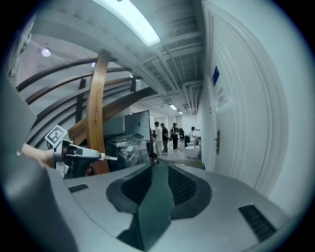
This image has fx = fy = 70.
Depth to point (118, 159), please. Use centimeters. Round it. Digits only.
114
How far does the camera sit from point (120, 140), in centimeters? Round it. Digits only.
115
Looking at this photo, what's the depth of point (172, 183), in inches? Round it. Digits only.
4
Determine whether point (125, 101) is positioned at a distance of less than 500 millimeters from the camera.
no
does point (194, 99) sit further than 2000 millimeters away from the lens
yes
